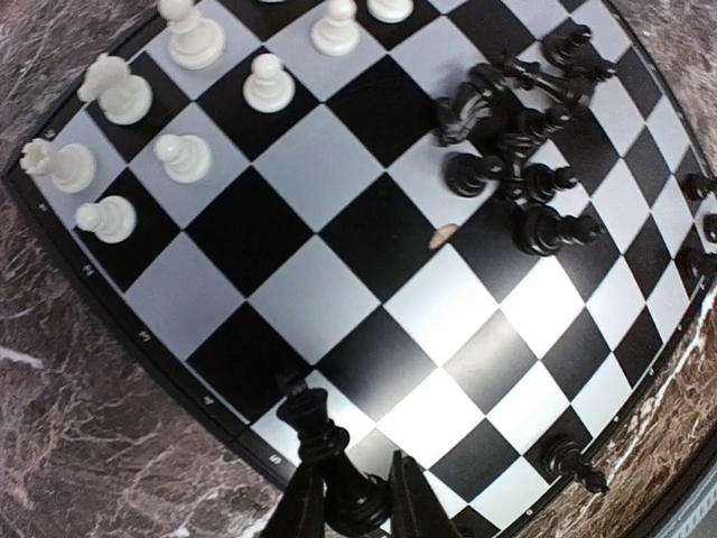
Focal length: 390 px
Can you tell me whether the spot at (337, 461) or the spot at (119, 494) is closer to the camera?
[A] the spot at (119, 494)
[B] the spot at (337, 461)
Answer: B
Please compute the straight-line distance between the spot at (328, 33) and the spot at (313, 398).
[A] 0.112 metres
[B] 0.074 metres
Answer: A
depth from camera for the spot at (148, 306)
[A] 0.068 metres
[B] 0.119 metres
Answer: B
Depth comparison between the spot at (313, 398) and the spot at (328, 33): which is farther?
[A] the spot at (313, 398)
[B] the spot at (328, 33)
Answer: B
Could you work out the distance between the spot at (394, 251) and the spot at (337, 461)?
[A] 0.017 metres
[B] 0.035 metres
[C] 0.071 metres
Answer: C
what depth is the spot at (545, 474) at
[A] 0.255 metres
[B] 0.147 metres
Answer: B
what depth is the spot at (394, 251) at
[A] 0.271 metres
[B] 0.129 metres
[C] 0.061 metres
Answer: B
